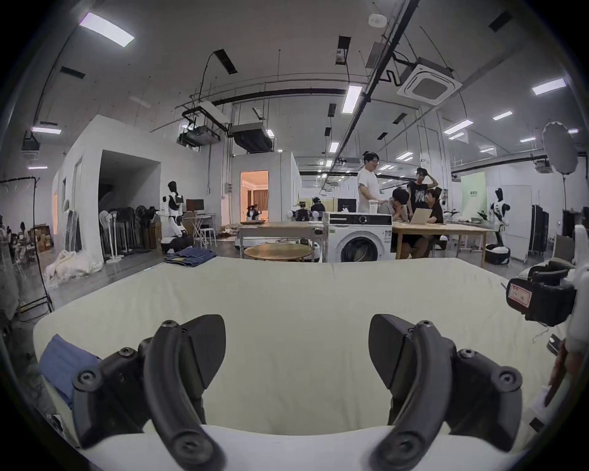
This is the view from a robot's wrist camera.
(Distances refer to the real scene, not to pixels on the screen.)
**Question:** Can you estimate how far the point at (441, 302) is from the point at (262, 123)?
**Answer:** 5.72 m

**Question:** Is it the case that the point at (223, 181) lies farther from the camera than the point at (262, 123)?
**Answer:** Yes

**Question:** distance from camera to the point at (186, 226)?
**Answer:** 4.11 m

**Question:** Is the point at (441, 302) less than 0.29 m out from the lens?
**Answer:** No

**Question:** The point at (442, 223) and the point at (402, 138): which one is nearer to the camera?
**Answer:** The point at (442, 223)

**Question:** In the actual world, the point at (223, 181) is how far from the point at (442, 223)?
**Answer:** 6.35 m

